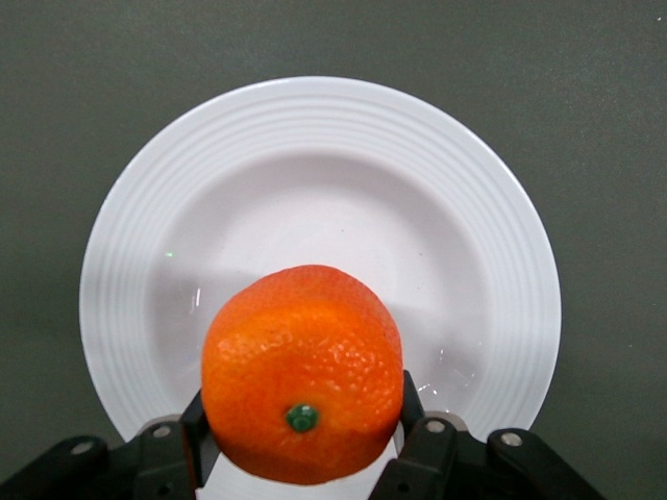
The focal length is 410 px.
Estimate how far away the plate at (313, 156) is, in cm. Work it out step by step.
Real size ≈ 21.1 cm
Opposite edges: (84, 258), (552, 258)
Size in the image = 552 - 84 = 468 px
Distance = focal length * real size / size in the image = 410 * 21.1 / 468 = 18.5 cm
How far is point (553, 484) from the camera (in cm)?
8.9
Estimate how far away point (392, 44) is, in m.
0.198
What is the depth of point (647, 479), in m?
0.220
